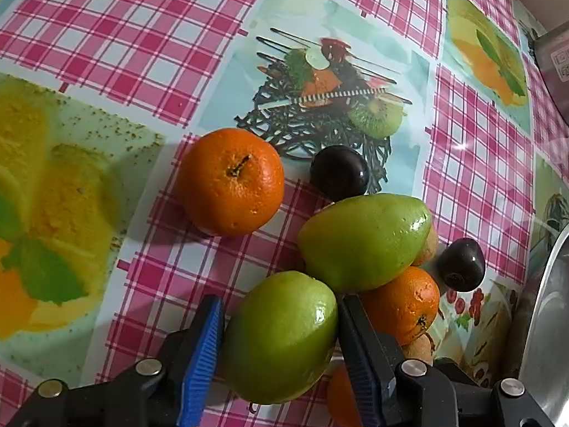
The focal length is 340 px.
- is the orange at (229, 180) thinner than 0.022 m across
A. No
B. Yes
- A.
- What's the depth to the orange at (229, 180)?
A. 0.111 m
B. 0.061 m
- A.
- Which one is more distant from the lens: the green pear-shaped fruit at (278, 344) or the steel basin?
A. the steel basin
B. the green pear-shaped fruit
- A.
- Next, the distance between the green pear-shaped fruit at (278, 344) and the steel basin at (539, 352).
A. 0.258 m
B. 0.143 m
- A.
